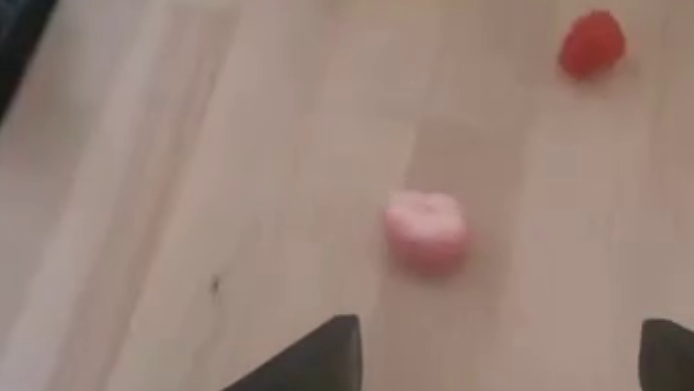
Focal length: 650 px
Report the depth value at the point at [536, 265]. In millimetres, please.
=> 244 millimetres.
Report the depth value at the point at [465, 160]. In millimetres, please.
=> 268 millimetres.
What's the depth of the point at [45, 315] in this frame in millimetres?
=> 281 millimetres.
Say the depth of the point at [600, 123]. In millimetres, please.
=> 261 millimetres.
depth of the point at [155, 291]
In millimetres, please.
=> 274 millimetres.
distance from the point at [441, 9] to the point at [536, 265] in millimetres?
=> 127 millimetres.
